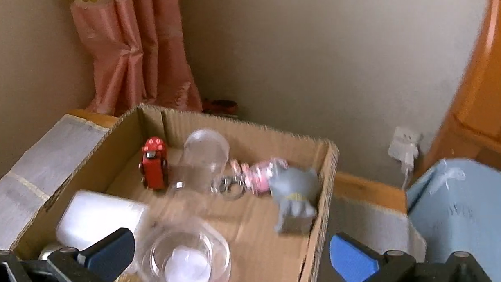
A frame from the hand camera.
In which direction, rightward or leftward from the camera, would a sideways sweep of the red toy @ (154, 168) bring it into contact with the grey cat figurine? Rightward.
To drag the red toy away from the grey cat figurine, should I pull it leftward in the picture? Yes.
